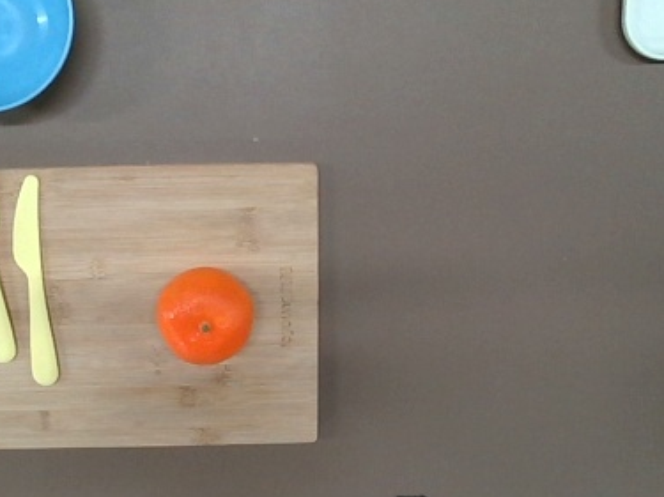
the orange seen at (206, 312) camera distance (m) = 0.51
grip width for the orange seen at (206, 312) (m) = 0.07
distance the orange seen at (206, 312) to the wooden cutting board seen at (123, 227) (m) = 0.10
estimated depth of the wooden cutting board (m) = 0.55
